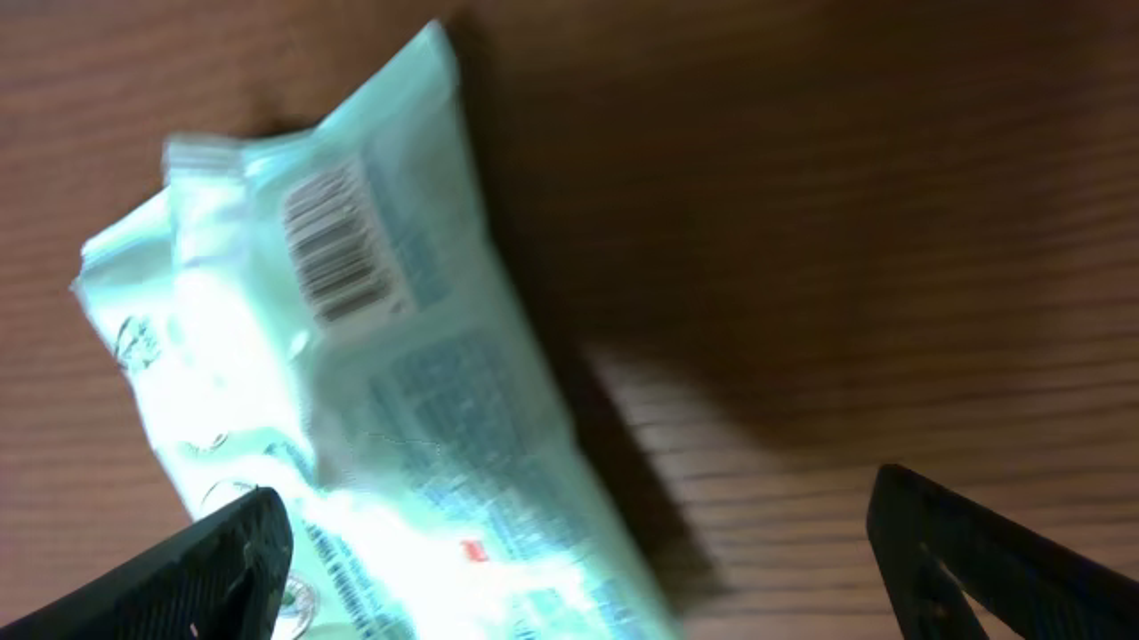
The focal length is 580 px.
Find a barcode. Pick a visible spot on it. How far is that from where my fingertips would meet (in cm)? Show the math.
Where the fingertips would meet: pixel (563, 529), depth ≈ 9.5 cm
Barcode: pixel (330, 216), depth ≈ 9.1 cm
Ahead = object depth - fingertip depth = 9.1 - 9.5 = -0.4 cm
Right of the fingertips ≈ -3.7 cm
Down from the fingertips ≈ -5.1 cm
Total distance = √(ahead² + right² + down²) = √((-0.4)² + (-3.7)² + (-5.1)²) = 6.3 cm
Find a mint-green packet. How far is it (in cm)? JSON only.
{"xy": [294, 292], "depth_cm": 9.1}
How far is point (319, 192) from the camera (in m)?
0.092
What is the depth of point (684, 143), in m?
0.102
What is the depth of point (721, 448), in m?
0.113
